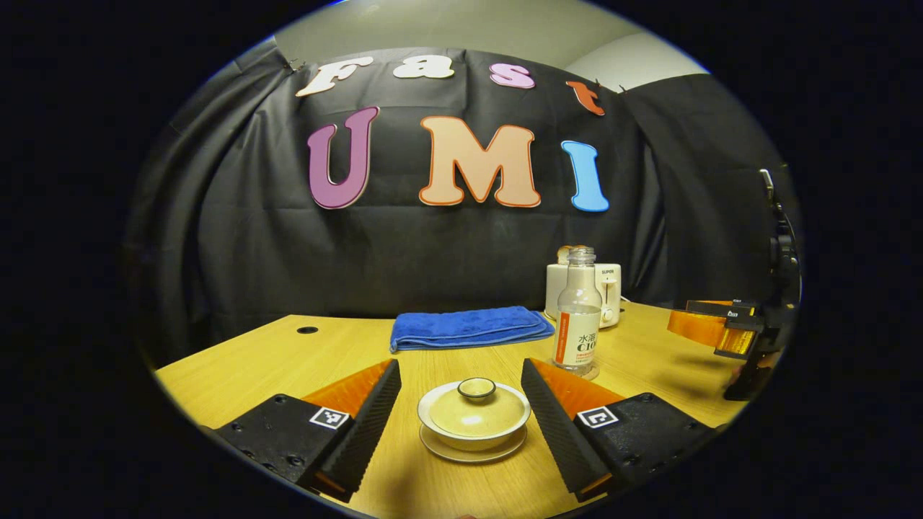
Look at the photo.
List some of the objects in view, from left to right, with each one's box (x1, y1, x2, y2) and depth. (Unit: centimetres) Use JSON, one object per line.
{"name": "colorful letter", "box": [307, 107, 379, 209], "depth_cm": 51.9}
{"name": "blue towel", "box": [390, 306, 555, 353], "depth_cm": 45.7}
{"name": "white lidded bowl", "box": [418, 378, 531, 451], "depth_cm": 11.6}
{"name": "colorful letter", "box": [419, 116, 541, 207], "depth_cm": 54.4}
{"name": "white toaster", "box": [544, 263, 622, 328], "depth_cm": 39.2}
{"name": "clear bottle", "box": [552, 247, 602, 376], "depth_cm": 23.8}
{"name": "colorful letter", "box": [561, 141, 609, 212], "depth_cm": 61.5}

